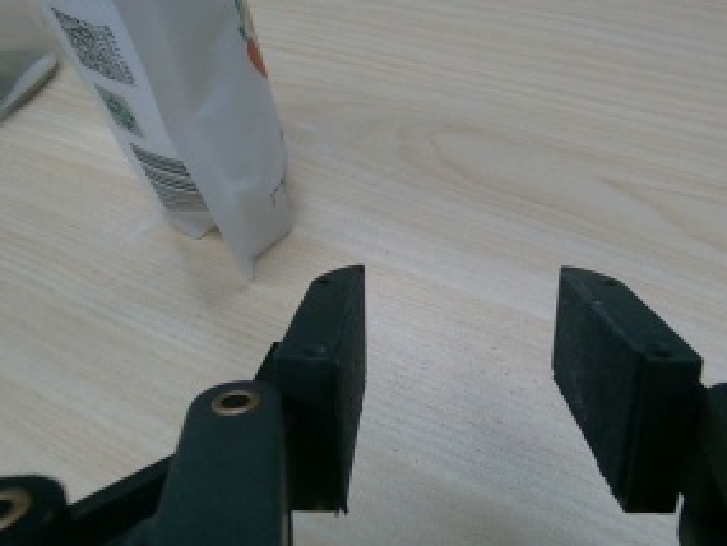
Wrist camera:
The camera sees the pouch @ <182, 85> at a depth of 0.134 m.
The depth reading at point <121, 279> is 0.187 m.
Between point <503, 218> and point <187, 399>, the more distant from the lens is point <503, 218>.
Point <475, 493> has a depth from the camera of 0.132 m.
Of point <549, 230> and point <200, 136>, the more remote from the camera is point <549, 230>.
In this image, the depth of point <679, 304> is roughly 0.160 m.
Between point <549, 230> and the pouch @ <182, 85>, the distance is 0.121 m.
